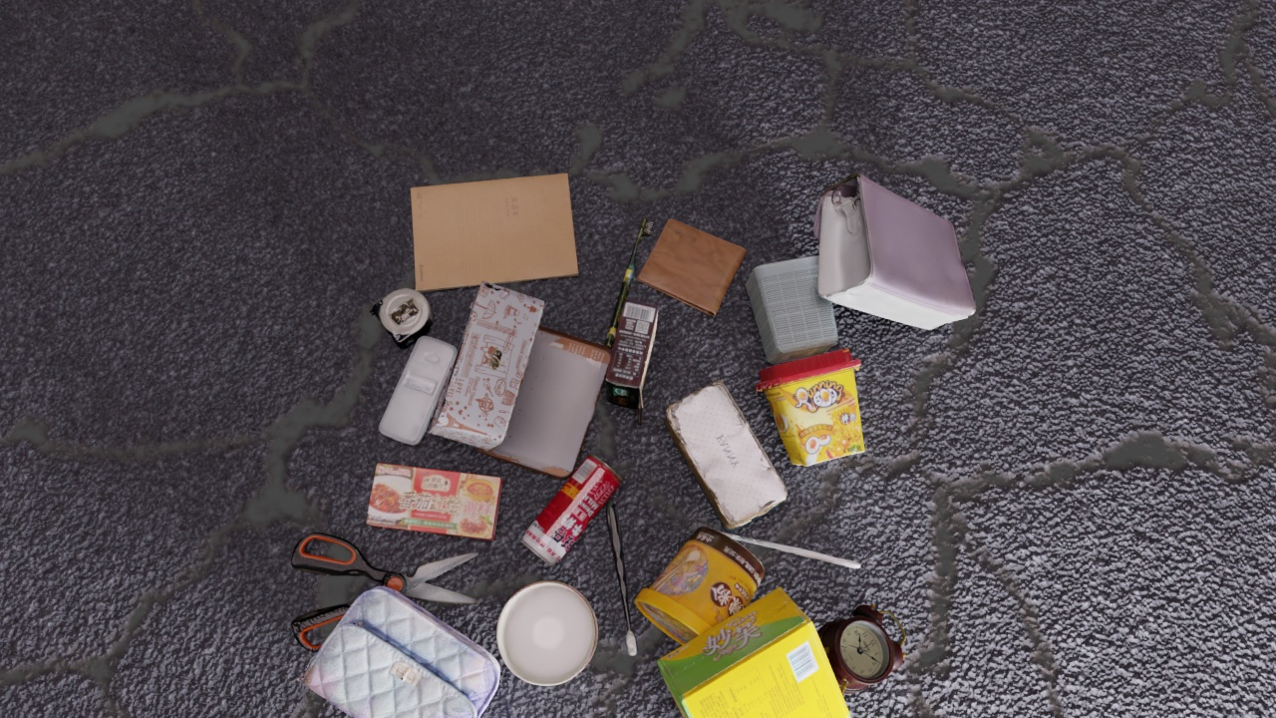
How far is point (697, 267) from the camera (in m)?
1.184
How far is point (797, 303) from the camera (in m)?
1.099
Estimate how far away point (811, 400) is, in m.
1.047
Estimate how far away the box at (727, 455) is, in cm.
110.8
